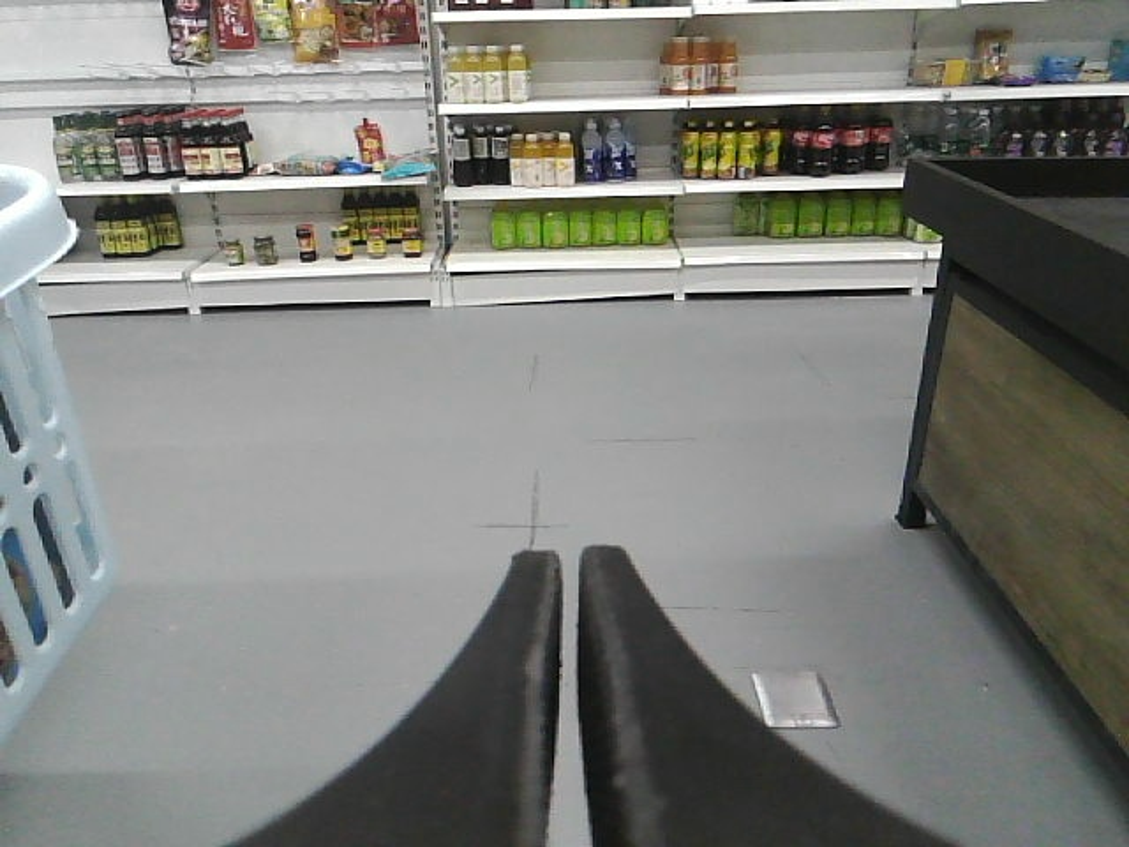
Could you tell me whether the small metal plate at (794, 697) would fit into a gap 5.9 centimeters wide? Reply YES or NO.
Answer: NO.
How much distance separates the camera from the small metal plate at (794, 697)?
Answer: 1.410 meters.
